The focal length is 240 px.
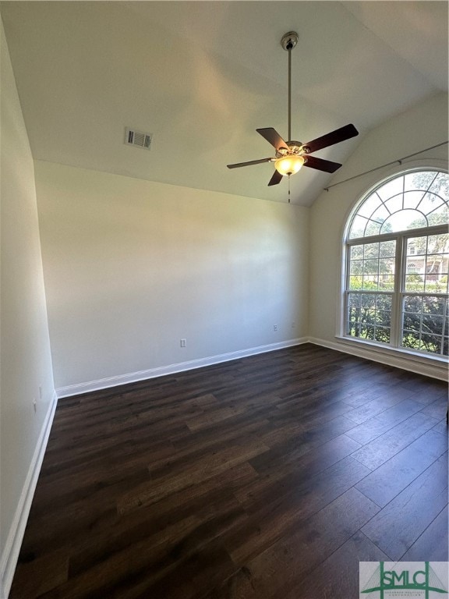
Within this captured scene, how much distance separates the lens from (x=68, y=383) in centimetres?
297

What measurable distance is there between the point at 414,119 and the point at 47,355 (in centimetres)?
556

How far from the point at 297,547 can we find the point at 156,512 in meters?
0.84

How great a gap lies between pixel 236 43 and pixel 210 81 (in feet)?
1.27

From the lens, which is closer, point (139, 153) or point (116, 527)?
point (116, 527)

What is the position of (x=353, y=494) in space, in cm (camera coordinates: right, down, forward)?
(85, 129, 156)

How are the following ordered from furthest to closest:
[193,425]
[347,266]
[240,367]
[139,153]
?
[347,266] → [240,367] → [139,153] → [193,425]

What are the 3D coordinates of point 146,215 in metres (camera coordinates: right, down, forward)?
(-1.09, -1.18, 3.32)

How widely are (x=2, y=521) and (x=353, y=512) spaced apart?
75.2 inches

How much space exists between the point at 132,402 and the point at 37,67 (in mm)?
3369

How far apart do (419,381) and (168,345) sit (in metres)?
3.49

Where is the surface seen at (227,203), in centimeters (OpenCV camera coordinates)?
(5, -161, 394)

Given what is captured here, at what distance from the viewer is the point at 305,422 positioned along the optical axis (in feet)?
7.65

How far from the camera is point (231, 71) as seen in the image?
95.3 inches

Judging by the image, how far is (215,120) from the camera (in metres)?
2.86

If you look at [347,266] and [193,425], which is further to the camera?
[347,266]

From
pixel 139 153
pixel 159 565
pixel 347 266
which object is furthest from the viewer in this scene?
pixel 347 266

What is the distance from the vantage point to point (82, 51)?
2.05 m

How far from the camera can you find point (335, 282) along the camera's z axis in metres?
4.54

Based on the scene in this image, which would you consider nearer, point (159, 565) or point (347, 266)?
point (159, 565)

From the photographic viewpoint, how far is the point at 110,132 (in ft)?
8.80

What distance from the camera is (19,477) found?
1.44m

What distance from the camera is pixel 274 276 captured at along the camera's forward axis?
456 cm
